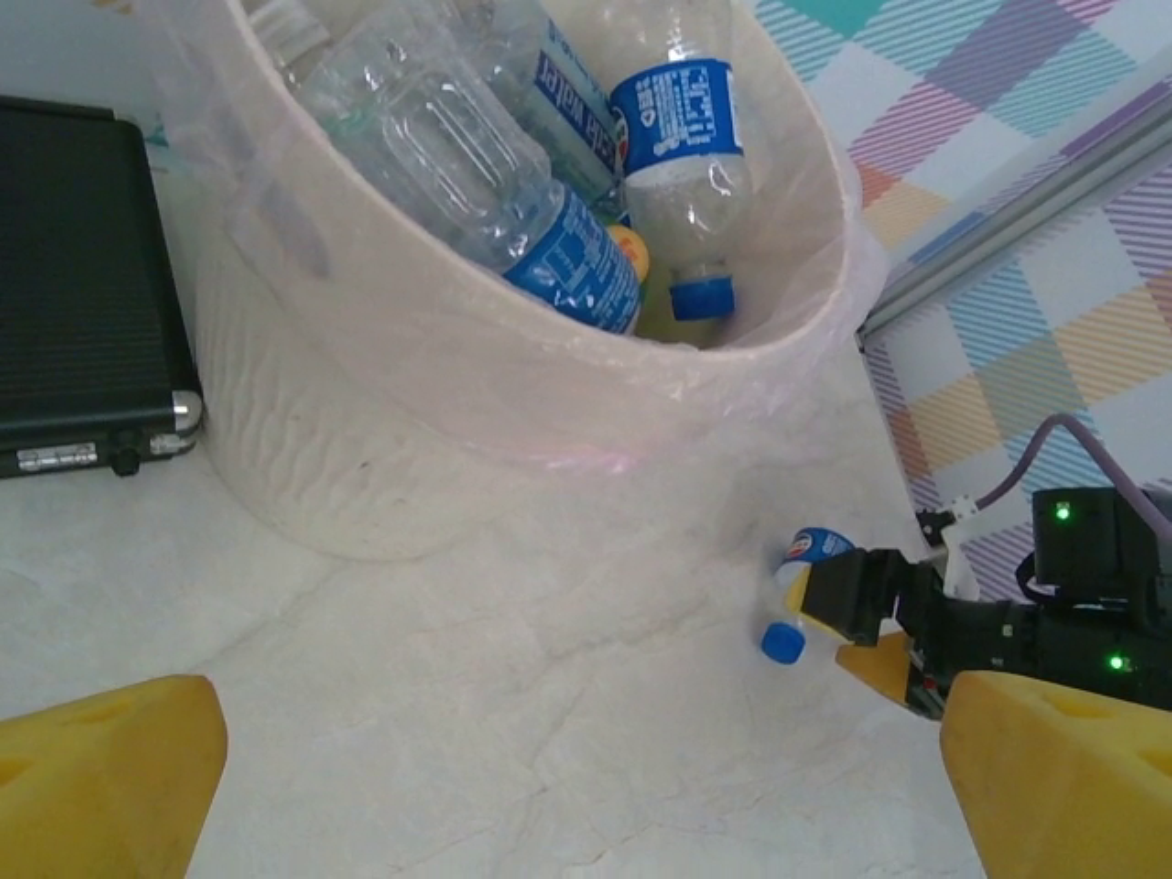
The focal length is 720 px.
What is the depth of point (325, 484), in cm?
34.1
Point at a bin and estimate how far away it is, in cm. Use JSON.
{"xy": [396, 398], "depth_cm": 24.6}
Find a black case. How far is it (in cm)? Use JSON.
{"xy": [99, 385], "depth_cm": 35.2}
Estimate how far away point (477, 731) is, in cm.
43.9
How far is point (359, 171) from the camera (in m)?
0.199
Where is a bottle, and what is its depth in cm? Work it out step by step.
Position in the image: (665, 72)
Edge pixels: (624, 163), (742, 150)
Apparent span = √((742 - 624)² + (163 - 150)²) = 119 px
Actual span ≈ 5.4 cm
Depth = focal length · actual span / apparent span = 720 · 5.4 / 119 = 32.7 cm
